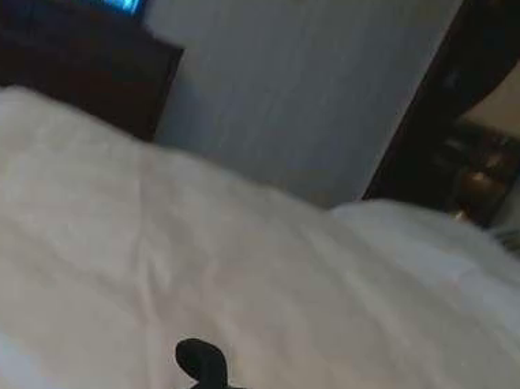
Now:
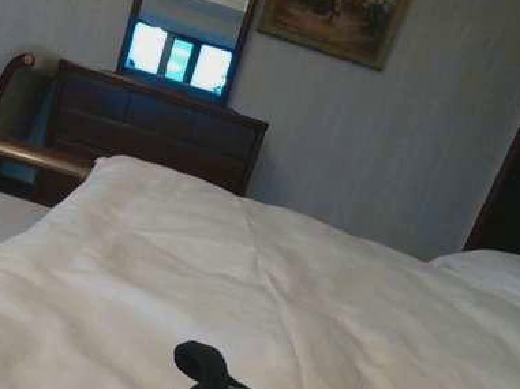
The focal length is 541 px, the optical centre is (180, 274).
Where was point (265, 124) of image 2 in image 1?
[180, 49]
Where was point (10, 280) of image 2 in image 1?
out of view
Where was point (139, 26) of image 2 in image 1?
out of view
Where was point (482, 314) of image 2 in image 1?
[366, 289]
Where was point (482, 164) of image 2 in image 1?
[393, 100]
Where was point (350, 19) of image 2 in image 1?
out of view
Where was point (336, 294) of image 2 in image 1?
[220, 282]
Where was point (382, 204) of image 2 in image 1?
[296, 136]
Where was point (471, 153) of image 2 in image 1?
[384, 88]
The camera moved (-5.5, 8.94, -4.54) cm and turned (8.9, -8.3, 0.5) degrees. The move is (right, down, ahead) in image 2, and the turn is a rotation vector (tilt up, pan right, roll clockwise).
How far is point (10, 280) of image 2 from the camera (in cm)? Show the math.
Same point in image 1: out of view, so can't triangulate
Estimated depth ~ 43.3 cm
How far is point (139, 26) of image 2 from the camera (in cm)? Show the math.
Same point in image 1: out of view, so can't triangulate
Estimated depth ~ 316.8 cm
